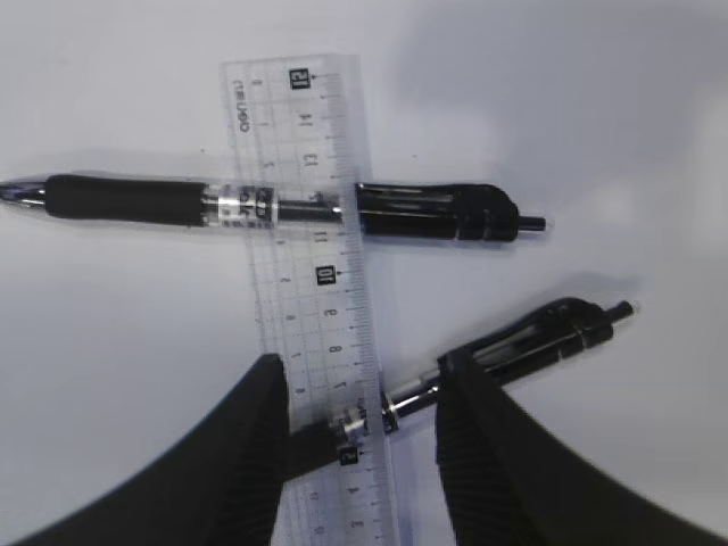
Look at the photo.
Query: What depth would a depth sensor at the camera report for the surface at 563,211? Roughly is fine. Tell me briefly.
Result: 16 cm from the camera.
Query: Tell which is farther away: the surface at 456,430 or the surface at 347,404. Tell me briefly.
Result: The surface at 347,404 is farther.
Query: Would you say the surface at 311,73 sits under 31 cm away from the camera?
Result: Yes
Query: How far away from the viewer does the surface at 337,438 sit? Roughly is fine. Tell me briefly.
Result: 15 cm, roughly.
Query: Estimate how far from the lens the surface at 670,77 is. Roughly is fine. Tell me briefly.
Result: About 16 cm.
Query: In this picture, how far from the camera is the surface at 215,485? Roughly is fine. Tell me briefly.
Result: About 7 cm from the camera.
